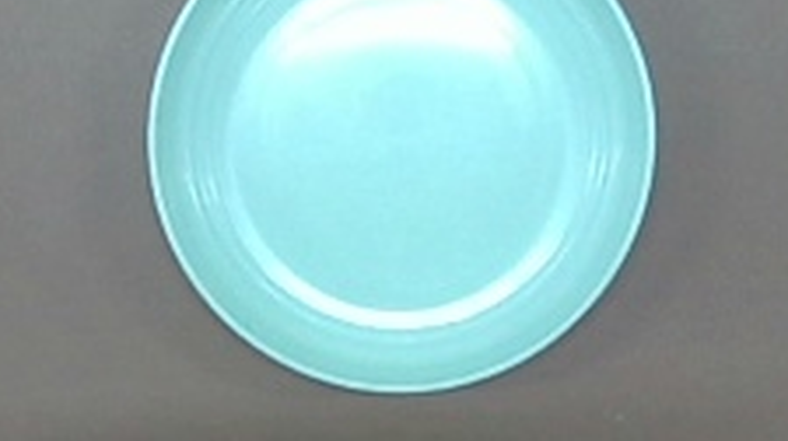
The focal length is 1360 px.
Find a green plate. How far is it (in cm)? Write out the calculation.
Location: (404, 117)
Opposite edges: (148, 138), (653, 138)
Size in pixels = 653 - 148 = 505 px
True size ~ 19.7 cm
Depth = focal length * true size / size in pixels = 1360 * 19.7 / 505 = 53.1 cm
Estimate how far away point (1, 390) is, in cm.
57.1
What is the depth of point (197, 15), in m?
0.526
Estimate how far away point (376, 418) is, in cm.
57.0
